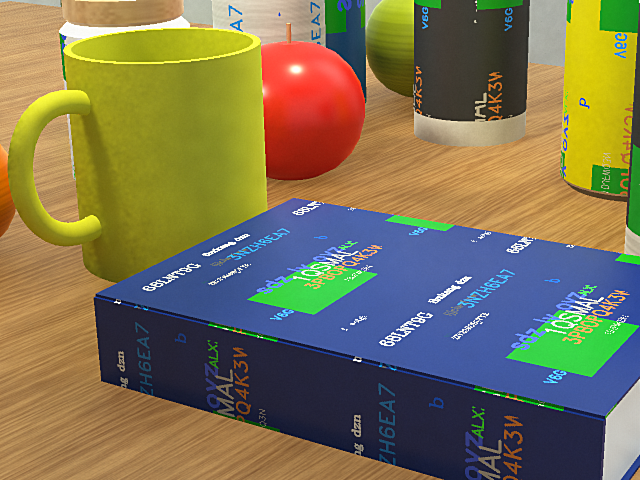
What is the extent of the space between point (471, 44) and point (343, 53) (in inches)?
4.03

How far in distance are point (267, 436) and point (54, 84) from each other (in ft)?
1.89

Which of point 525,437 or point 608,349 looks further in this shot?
point 608,349

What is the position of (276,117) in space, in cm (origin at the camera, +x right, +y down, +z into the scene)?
(-2.2, -6.2, 62.0)

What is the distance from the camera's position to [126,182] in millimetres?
505

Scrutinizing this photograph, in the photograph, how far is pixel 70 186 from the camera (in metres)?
0.66

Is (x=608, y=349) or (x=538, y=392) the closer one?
(x=538, y=392)

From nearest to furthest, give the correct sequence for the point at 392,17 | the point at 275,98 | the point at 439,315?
1. the point at 439,315
2. the point at 275,98
3. the point at 392,17

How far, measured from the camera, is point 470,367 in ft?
1.19

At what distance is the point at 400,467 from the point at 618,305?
9.2cm

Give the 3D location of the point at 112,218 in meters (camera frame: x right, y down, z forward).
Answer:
(-0.087, -0.009, 0.514)

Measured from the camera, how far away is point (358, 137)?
65.1 centimetres

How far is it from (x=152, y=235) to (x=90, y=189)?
0.03 meters

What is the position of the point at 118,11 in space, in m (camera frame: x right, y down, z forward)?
(-0.099, -0.112, 0.605)

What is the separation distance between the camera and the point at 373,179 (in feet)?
2.16

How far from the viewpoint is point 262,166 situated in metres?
0.54

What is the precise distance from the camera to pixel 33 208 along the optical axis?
0.49m

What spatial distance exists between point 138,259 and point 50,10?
797mm

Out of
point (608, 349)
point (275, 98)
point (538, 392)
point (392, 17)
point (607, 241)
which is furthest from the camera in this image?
point (392, 17)

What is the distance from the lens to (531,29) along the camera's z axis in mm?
3546

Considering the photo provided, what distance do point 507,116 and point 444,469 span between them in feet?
1.27

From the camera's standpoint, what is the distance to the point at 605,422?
0.33 m
